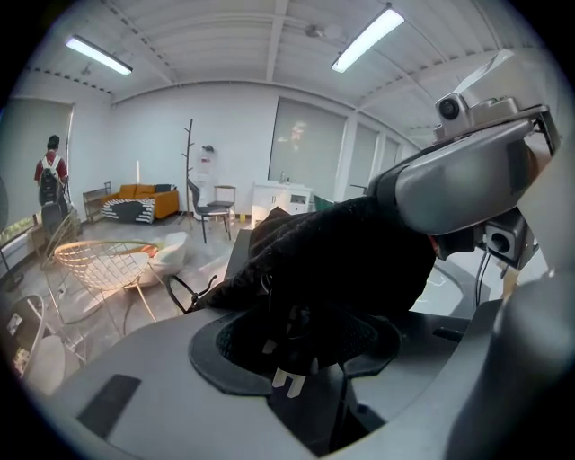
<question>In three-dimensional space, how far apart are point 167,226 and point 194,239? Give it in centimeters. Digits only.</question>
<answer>74.4</answer>
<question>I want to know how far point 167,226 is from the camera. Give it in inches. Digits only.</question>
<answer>71.5</answer>
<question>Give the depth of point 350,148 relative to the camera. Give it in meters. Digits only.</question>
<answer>2.817</answer>
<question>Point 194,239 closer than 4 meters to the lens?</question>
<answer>Yes.</answer>
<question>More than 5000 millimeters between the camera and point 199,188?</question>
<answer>No.</answer>
